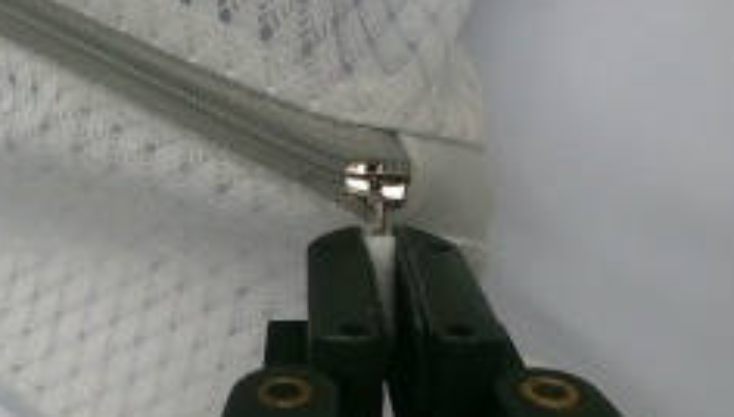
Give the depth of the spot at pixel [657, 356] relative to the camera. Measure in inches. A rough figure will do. Approx. 6 inches.
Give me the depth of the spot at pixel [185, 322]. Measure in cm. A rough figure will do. Approx. 14 centimeters.
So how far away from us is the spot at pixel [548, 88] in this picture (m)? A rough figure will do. Approx. 0.17 meters.
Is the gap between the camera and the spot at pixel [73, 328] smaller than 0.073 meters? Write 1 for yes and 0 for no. 0
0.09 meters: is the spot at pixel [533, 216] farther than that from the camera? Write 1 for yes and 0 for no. 1
